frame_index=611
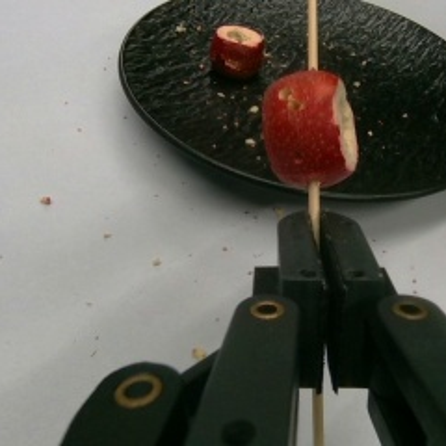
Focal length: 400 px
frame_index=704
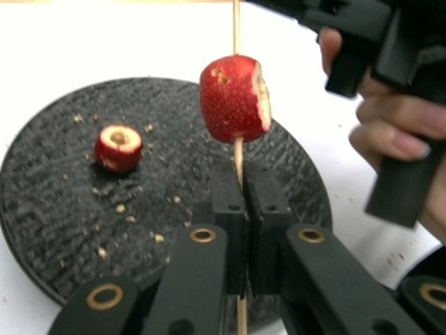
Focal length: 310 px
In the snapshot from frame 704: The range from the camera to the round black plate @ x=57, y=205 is 17.0cm.
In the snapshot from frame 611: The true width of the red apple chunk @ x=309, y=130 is 2.1cm.
